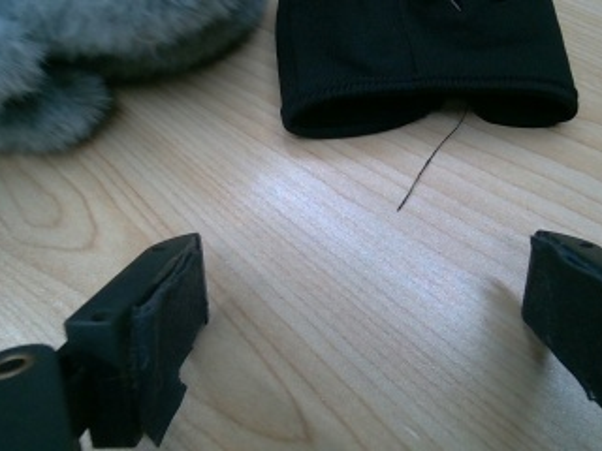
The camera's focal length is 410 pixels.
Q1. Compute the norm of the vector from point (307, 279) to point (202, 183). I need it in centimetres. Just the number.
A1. 4.4

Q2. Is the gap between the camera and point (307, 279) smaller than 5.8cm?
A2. Nope.

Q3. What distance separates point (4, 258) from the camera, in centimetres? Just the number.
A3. 11.4

